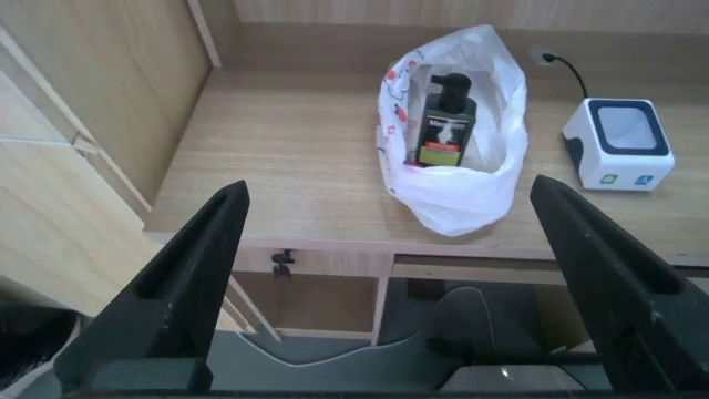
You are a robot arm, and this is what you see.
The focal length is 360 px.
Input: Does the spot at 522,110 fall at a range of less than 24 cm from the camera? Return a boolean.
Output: False
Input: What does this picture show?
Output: It shows a wooden desk seen between two gripper fingers, with a pump bottle in an open plastic bag and a boxy device beside it.
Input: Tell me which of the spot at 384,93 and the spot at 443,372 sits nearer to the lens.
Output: The spot at 384,93
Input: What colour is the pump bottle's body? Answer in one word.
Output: Black
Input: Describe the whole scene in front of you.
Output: A light wooden desk holds an open plastic bag with a pump bottle inside, and a small boxy device with a cable stands to the right. Two dark gripper fingers reach in from the lower left and lower right. Below the desk there is an open compartment, and a pale cable runs across the grey floor.
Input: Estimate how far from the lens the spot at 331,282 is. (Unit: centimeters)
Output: About 103.8 cm
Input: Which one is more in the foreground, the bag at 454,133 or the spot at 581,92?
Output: The bag at 454,133
